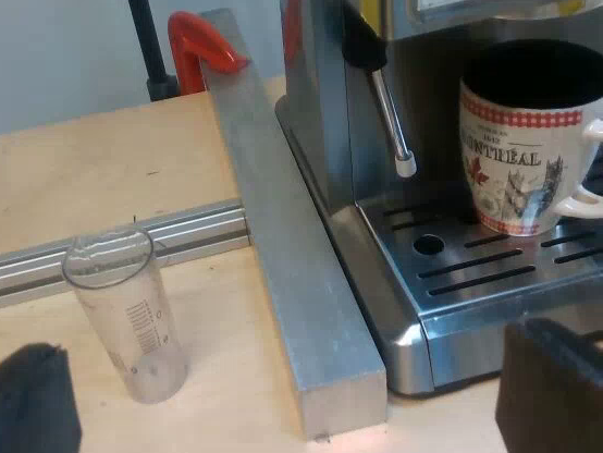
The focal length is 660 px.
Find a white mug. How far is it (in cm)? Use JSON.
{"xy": [521, 146], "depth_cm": 35.8}
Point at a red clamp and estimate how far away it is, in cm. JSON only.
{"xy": [200, 48], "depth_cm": 66.9}
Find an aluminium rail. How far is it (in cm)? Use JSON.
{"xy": [26, 271], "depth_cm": 50.3}
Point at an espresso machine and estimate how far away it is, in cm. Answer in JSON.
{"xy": [343, 75], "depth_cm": 40.6}
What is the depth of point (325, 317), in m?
0.395
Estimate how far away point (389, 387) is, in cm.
39.7
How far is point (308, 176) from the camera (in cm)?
49.9
